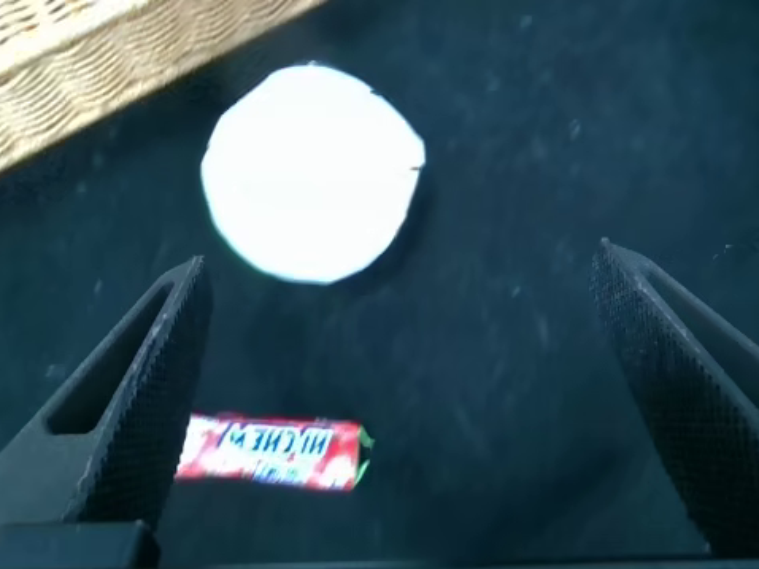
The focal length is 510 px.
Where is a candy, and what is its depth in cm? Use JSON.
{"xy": [273, 453], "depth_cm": 23.4}
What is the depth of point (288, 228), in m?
0.248
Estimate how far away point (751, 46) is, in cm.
33.5
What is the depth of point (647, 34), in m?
0.325
